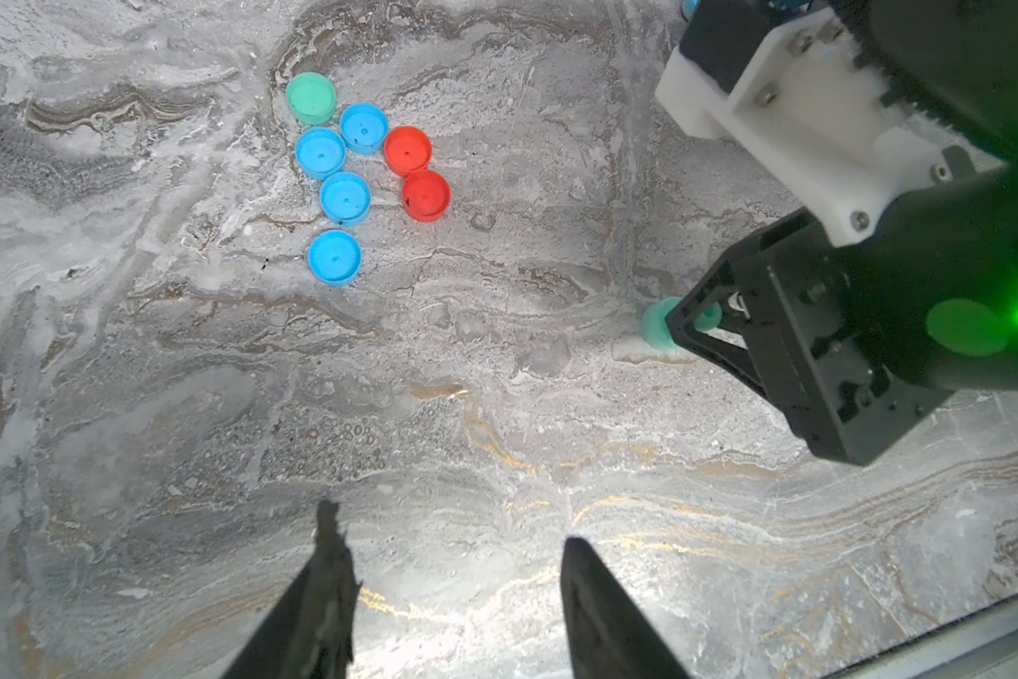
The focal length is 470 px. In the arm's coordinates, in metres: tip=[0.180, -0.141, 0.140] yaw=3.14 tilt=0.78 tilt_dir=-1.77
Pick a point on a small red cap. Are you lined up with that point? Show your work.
Small red cap: pixel (426, 194)
Spot straight below the gripper: (403, 501)
Offset right in the image: about 0.008 m
Offset up in the image: about 0.145 m
Image right, in the arm's axes = (cos(yaw), sin(yaw)) = (cos(3.14), sin(3.14)) = (-1.000, 0.002)
Image up, in the arm's axes = (-sin(yaw), cos(yaw)) = (-0.002, -1.000)
Move = offset right * image right + offset up * image up = 0.008 * (-1.000, 0.002) + 0.145 * (-0.002, -1.000) = (-0.008, -0.145) m
Goal = tip + move = (0.180, -0.141) + (-0.008, -0.145) = (0.172, -0.286) m
Length of the move = sqrt((-0.008)^2 + (-0.145)^2) = 0.145 m
Lined up (within 0.02 m)? 0.145 >= 0.02, so no
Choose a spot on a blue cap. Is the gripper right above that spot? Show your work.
Blue cap: pixel (334, 252)
Spot straight below the gripper: (403, 501)
Offset right in the image: about -0.039 m
Offset up in the image: about 0.112 m
Image right, in the arm's axes = (cos(yaw), sin(yaw)) = (cos(3.14), sin(3.14)) = (-1.000, 0.002)
Image up, in the arm's axes = (-sin(yaw), cos(yaw)) = (-0.002, -1.000)
Move = offset right * image right + offset up * image up = -0.039 * (-1.000, 0.002) + 0.112 * (-0.002, -1.000) = (0.039, -0.112) m
Goal = tip + move = (0.180, -0.141) + (0.039, -0.112) = (0.219, -0.253) m
Length of the move = sqrt(0.039^2 + (-0.112)^2) = 0.119 m
Lined up (within 0.02 m)? 0.119 >= 0.02, so no
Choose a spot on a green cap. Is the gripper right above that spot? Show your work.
Green cap: pixel (310, 92)
Spot straight below the gripper: (403, 501)
Offset right in the image: about -0.057 m
Offset up in the image: about 0.198 m
Image right, in the arm's axes = (cos(yaw), sin(yaw)) = (cos(3.14), sin(3.14)) = (-1.000, 0.002)
Image up, in the arm's axes = (-sin(yaw), cos(yaw)) = (-0.002, -1.000)
Move = offset right * image right + offset up * image up = -0.057 * (-1.000, 0.002) + 0.198 * (-0.002, -1.000) = (0.057, -0.198) m
Goal = tip + move = (0.180, -0.141) + (0.057, -0.198) = (0.237, -0.339) m
Length of the move = sqrt(0.057^2 + (-0.198)^2) = 0.206 m
Lined up (within 0.02 m)? 0.206 >= 0.02, so no
